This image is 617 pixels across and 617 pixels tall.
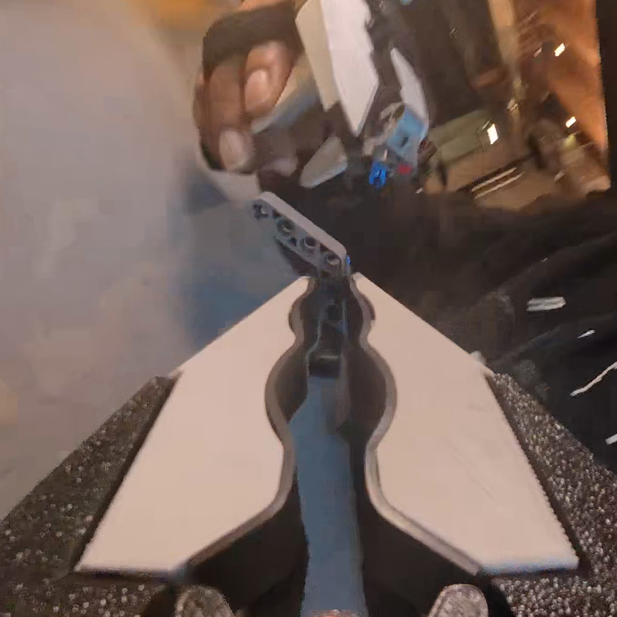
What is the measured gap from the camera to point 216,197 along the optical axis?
325mm

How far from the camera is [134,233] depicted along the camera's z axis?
8.99 inches

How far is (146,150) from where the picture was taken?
26.7 cm

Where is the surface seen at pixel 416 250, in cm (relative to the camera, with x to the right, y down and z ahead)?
(9.9, -5.2, 44.6)

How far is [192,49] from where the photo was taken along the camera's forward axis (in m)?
0.396

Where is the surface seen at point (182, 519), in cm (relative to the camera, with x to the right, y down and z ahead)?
(-1.7, 2.9, 7.0)

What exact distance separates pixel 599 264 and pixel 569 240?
3.7cm

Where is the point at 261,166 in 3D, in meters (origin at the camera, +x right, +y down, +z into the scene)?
(-0.024, -0.074, 0.270)

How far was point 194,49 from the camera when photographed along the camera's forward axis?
0.401 m

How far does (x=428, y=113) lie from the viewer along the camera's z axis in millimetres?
227

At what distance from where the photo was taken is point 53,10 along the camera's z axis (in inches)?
9.57

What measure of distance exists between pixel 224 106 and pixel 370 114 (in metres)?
0.073

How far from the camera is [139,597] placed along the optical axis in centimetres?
6.0

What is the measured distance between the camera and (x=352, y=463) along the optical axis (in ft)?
1.164

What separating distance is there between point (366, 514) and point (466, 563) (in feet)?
0.926
